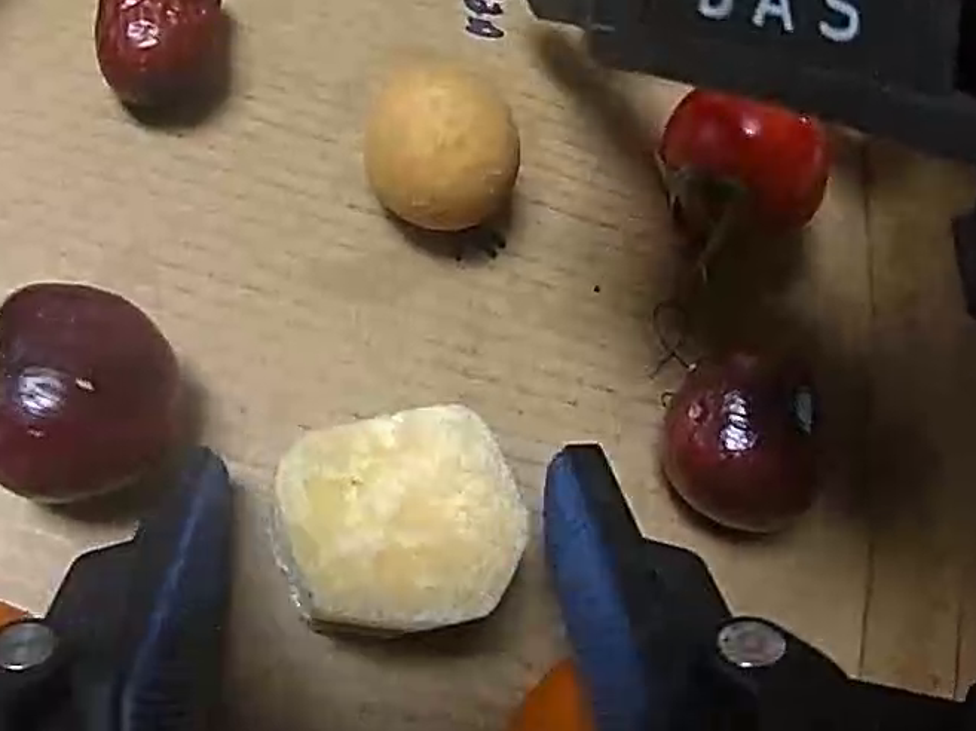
Tell me how far into the scene the pale yellow peeled chunk sits, measured from the camera.
=> about 0.105m
Do you know how wide the pale yellow peeled chunk is?
=> about 0.031m
